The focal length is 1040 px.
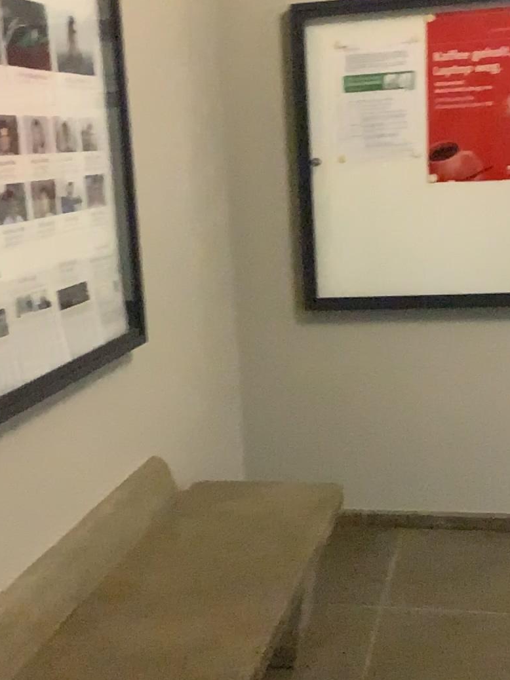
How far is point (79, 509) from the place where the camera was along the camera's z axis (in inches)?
103

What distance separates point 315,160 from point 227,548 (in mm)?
1686

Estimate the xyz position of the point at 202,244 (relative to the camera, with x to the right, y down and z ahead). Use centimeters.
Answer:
(-19, -34, 372)

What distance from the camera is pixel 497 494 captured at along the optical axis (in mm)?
3970

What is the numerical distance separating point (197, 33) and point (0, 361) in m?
1.83

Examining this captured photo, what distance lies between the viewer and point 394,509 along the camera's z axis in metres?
4.08

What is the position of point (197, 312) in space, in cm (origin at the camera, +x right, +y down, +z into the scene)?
(-20, -10, 364)

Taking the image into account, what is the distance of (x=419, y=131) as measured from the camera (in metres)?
3.78

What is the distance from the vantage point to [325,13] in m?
3.78

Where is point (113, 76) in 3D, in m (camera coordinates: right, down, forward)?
(-0.38, -0.71, 2.80)

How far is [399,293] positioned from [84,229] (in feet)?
5.28

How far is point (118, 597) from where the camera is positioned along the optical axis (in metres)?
2.50

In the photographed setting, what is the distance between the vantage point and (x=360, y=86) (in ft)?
12.5

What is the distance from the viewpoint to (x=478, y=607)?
3.32 m

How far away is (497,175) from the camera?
3.74m
